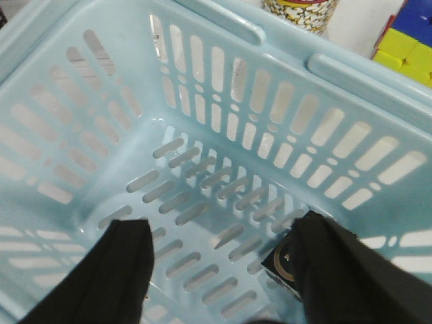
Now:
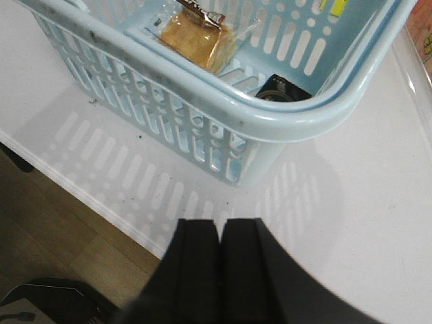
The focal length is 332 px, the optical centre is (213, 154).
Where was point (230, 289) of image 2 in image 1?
on the gripper
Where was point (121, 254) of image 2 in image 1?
hidden
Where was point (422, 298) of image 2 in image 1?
out of view
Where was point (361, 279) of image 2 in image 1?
out of view
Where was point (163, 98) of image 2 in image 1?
out of view
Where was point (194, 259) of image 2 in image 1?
on the gripper
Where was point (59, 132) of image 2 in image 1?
hidden
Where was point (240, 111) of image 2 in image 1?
out of view
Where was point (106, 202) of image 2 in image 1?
out of view
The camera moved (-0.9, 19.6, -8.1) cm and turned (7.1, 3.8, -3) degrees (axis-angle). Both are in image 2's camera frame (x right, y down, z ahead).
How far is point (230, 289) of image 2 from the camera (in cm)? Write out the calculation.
Same point in image 1: it moves with the camera, so can't triangulate
Estimated depth ≈ 7.9 cm
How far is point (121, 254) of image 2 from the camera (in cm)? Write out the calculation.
Same point in image 1: hidden, so can't triangulate
Estimated depth ≈ 111.8 cm
